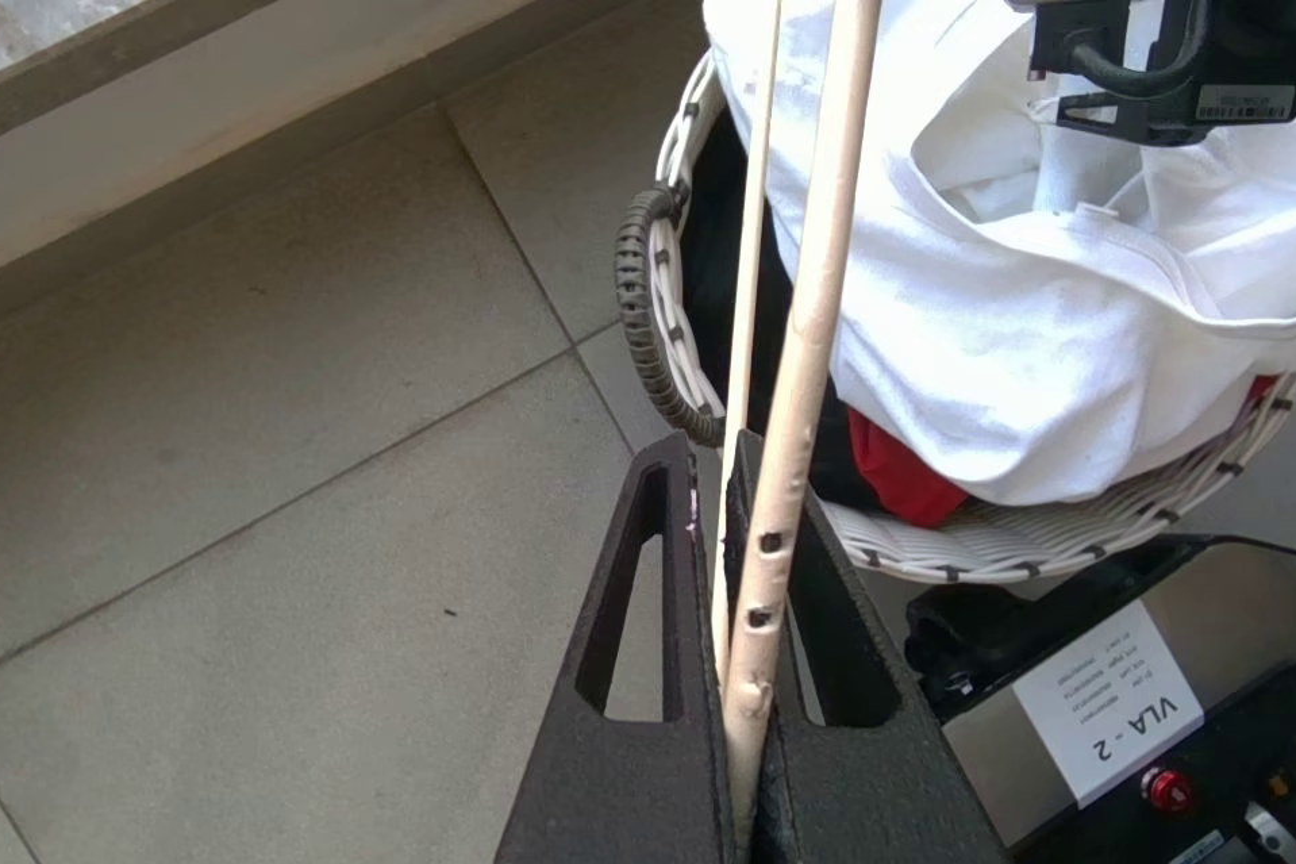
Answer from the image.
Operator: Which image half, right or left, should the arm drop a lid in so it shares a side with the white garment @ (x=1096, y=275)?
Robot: Right
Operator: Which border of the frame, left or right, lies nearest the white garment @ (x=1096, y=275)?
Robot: Right
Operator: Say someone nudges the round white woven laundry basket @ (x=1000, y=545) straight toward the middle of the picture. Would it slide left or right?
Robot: Left
